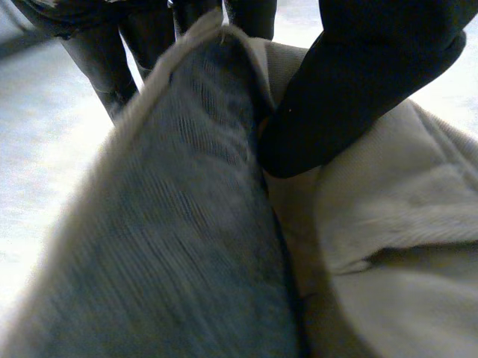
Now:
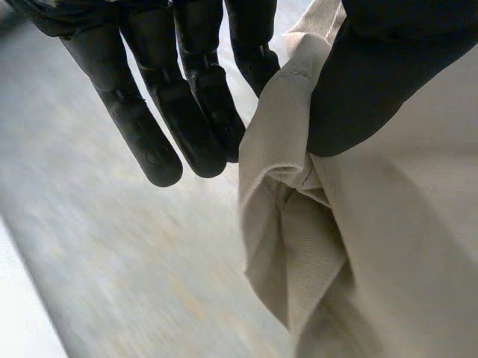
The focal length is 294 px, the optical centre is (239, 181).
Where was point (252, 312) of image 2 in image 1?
out of view
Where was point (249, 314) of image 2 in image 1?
out of view
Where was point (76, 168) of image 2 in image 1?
[61, 209]
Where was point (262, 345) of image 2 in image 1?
out of view
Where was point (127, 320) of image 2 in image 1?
out of view
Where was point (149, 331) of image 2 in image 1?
out of view
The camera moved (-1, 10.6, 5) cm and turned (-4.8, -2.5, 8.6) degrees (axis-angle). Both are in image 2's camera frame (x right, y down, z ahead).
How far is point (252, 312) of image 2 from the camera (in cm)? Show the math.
In image 1: out of view, so can't triangulate
Depth ~ 49.7 cm
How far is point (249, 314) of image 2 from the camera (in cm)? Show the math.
In image 1: out of view, so can't triangulate
Depth ~ 49.8 cm
